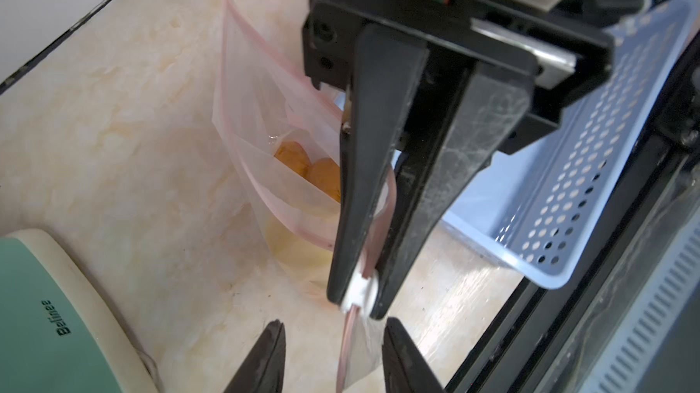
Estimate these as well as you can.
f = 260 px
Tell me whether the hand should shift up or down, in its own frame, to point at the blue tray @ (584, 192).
The gripper should go down.

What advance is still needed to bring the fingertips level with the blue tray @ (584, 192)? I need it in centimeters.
15.7cm ahead.

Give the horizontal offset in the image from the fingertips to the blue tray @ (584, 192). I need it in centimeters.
24.1cm right, more or less.

